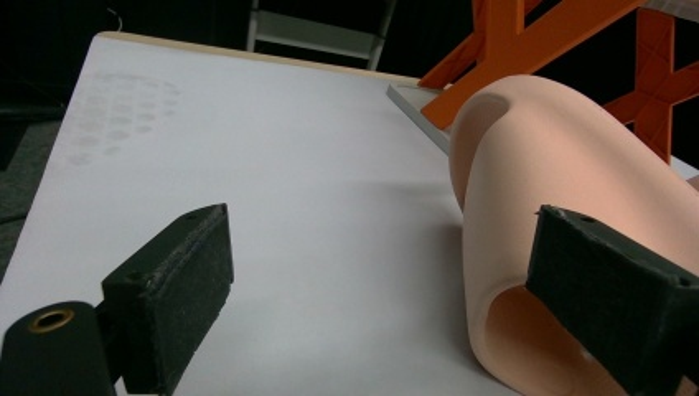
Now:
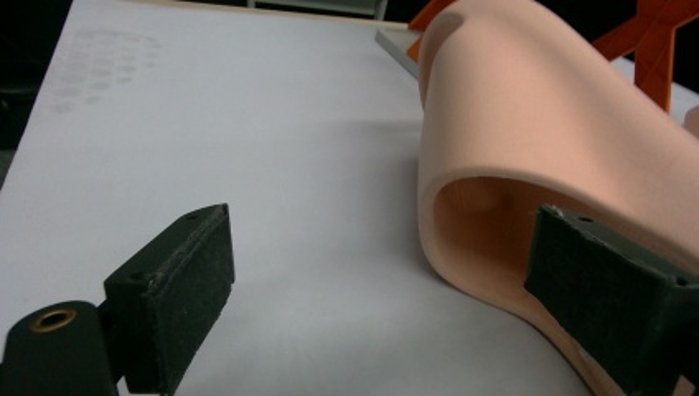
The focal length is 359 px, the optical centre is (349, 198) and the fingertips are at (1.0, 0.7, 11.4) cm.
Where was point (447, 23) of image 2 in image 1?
[489, 104]
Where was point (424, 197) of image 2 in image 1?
[480, 293]
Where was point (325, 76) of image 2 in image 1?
[342, 132]
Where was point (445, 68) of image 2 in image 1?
[490, 150]
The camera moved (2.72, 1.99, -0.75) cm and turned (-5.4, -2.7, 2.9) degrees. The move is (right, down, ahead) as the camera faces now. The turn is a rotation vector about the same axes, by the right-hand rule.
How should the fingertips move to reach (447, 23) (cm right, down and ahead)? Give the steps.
Match in image 1: (489, 104)
Lens distortion: small
With the camera's turn undone = (489, 104) rotated by (5.4, 2.7, -2.9) degrees = (508, 57)
Shift in x = 508 - 447 = 61 px
Pixels from centre = 508 - 349 = 159 px
Depth = (focal length · move right - pixels from centre · move ahead) / shift = (359 · 2.72 - 159 · (-0.75)) / 61 = (976.48 - (-119.25)) / 61 = 1095.73 / 61 = 18.0 cm
Right of the camera = (x - centre x) · depth / focal length = (447 - 349) · 18.0 / 359 = 4.9 cm
Down from the camera = (y - centre y) · depth / focal length = (23 - 198) · 18.0 / 359 = -8.8 cm
Offset = (right, down, depth) - fingertips = (4.9, -8.8, 18.0) - (1.0, 0.7, 11.4) = (3.9, -9.5, 6.6) cm
Between the fingers? no
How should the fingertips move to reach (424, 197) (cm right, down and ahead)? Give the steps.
Match in image 1: (480, 293)
Lens distortion: small
With the camera's turn undone = (480, 293) rotated by (5.4, 2.7, -2.9) degrees = (501, 252)
Shift in x = 501 - 424 = 77 px
Pixels from centre = 501 - 349 = 152 px
Depth = (focal length · move right - pixels from centre · move ahead) / shift = (359 · 2.72 - 152 · (-0.75)) / 77 = (976.48 - (-114)) / 77 = 1090.48 / 77 = 14.2 cm
Right of the camera = (x - centre x) · depth / focal length = (424 - 349) · 14.2 / 359 = 3.0 cm
Down from the camera = (y - centre y) · depth / focal length = (197 - 198) · 14.2 / 359 = 0.0 cm
Offset = (right, down, depth) - fingertips = (3.0, 0.0, 14.2) - (1.0, 0.7, 11.4) = (2.0, -0.7, 2.8) cm
Between the fingers? no
